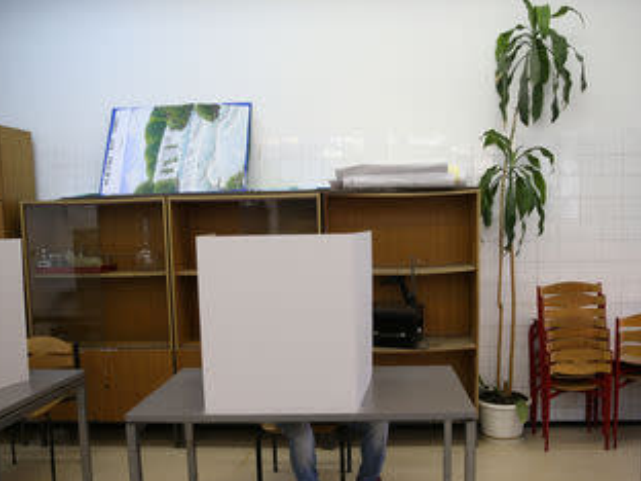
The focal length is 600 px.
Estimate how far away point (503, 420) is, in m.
3.678
